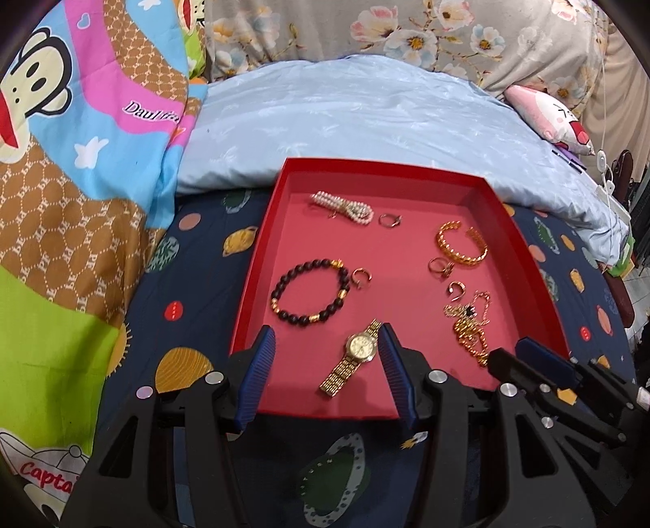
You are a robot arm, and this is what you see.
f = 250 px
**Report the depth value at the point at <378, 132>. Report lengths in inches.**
13.2 inches

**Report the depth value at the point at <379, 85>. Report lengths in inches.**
22.7 inches

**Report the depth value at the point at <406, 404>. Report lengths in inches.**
2.8 inches

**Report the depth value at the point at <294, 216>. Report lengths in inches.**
10.2 inches

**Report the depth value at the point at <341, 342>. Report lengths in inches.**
7.0 inches

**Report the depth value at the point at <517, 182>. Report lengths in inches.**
11.2 inches

